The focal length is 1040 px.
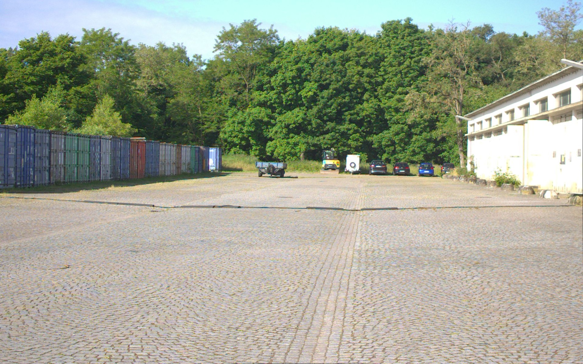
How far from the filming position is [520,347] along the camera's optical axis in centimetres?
847

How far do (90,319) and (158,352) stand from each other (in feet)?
5.10

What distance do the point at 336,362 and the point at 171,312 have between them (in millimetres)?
2589

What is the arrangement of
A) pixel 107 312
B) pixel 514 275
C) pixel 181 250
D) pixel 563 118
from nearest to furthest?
pixel 107 312 < pixel 514 275 < pixel 181 250 < pixel 563 118

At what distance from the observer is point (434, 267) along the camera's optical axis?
1484cm

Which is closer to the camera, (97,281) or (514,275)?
(97,281)

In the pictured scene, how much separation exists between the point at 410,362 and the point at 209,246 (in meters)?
9.65

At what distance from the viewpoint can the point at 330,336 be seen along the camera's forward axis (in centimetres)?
923

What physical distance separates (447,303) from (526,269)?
3.60m

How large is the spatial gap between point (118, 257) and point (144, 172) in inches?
2035

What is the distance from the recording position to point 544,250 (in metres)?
17.7

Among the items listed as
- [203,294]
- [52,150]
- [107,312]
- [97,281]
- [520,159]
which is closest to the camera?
[107,312]

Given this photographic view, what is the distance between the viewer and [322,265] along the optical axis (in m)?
15.1

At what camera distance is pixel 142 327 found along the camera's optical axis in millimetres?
9028

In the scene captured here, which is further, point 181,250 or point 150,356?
point 181,250

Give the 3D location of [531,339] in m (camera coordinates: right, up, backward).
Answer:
(2.02, -1.34, -8.71)

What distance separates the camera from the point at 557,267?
48.1 feet

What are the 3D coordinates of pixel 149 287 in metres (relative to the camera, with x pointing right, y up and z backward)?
(-1.59, -1.23, -11.75)

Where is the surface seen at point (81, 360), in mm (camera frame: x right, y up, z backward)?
(-1526, -1327, -7638)

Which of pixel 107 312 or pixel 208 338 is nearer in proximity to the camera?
pixel 208 338

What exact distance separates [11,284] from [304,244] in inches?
310

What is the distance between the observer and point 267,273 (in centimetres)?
1370

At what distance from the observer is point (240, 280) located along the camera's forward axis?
42.0 feet
